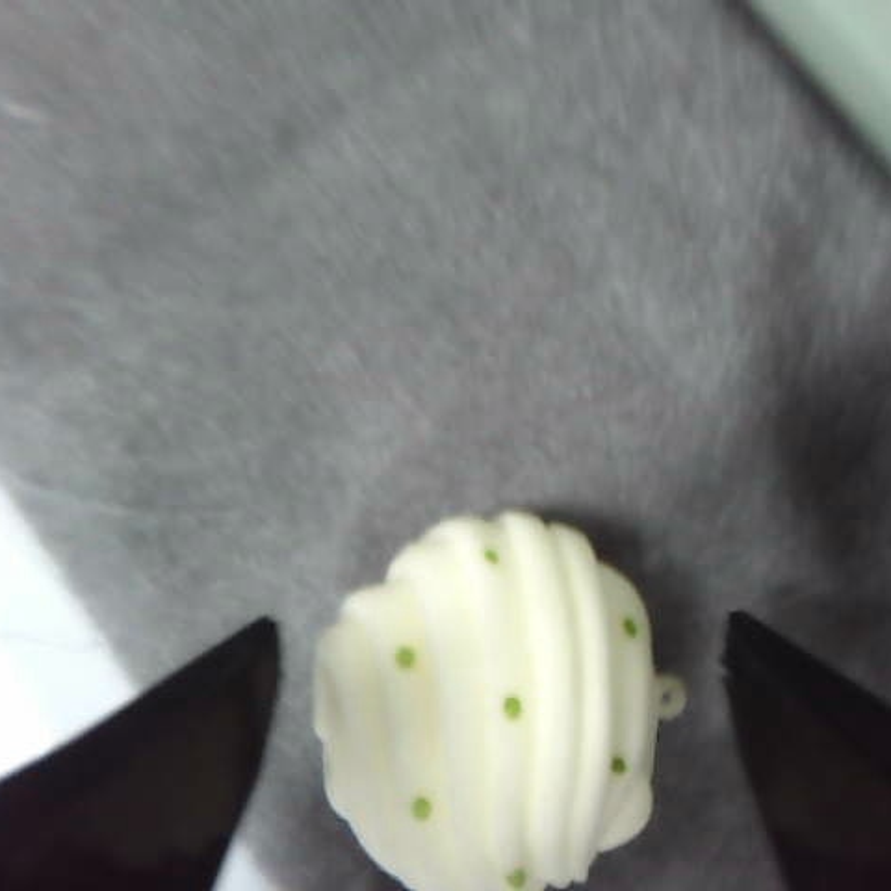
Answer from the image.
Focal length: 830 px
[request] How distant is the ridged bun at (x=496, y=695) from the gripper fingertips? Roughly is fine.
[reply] 1 centimeter.
